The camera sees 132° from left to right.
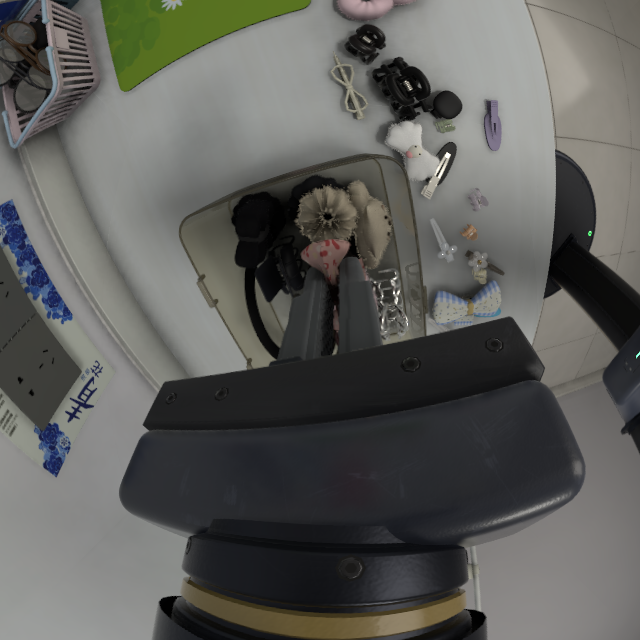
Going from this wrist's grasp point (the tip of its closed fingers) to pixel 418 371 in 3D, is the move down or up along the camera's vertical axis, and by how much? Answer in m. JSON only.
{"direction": "down", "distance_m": 0.036}

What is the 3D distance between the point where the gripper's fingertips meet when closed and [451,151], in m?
0.173

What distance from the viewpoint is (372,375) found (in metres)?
0.061

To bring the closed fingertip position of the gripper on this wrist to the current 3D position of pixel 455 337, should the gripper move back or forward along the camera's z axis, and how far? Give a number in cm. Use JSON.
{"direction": "back", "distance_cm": 9.2}

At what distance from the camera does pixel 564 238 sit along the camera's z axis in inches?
26.50

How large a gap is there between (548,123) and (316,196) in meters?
0.255

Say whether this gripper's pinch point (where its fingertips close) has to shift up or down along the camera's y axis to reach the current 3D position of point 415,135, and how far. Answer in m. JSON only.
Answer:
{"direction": "up", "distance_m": 0.121}

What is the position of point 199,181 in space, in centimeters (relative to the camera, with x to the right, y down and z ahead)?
(-11.8, -13.6, 23.2)

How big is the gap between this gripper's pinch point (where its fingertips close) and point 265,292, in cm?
8.7

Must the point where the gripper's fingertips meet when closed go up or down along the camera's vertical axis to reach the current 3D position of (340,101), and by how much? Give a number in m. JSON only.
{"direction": "up", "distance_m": 0.161}

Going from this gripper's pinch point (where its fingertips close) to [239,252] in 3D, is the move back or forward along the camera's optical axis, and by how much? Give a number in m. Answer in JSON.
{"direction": "forward", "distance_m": 0.053}

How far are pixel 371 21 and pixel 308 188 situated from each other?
171 millimetres

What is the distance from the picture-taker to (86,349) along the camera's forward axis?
243mm

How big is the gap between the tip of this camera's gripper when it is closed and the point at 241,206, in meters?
0.125

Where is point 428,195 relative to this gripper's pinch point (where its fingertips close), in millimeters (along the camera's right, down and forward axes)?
(89, -88, 66)

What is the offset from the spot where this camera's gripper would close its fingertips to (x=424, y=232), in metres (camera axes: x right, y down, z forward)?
(0.094, -0.062, 0.097)

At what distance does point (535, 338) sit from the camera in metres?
1.263

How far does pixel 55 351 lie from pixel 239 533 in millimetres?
308

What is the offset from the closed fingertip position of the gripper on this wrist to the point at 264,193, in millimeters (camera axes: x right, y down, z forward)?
(-58, -87, 69)

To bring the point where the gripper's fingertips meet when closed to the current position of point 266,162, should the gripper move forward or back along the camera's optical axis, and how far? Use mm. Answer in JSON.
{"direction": "forward", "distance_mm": 67}
